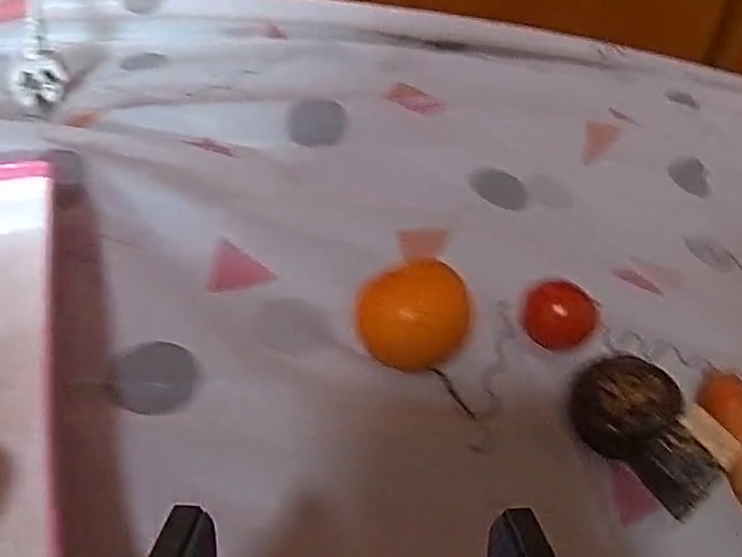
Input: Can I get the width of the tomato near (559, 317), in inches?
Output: 1 inch
